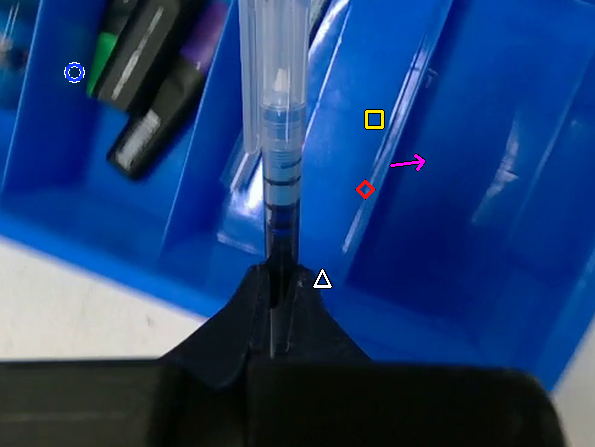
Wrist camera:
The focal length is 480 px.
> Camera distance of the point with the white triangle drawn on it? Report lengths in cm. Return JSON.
{"answer_cm": 26.9}
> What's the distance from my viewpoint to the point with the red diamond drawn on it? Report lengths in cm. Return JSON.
{"answer_cm": 25.9}
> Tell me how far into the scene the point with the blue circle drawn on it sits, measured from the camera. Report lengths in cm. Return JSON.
{"answer_cm": 24.5}
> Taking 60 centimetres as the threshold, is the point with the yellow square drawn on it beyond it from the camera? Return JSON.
{"answer": false}
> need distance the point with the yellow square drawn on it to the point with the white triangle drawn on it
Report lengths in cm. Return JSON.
{"answer_cm": 9.1}
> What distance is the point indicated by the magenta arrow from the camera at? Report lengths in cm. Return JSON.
{"answer_cm": 25.3}
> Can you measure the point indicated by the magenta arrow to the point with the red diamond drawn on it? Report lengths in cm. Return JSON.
{"answer_cm": 3.4}
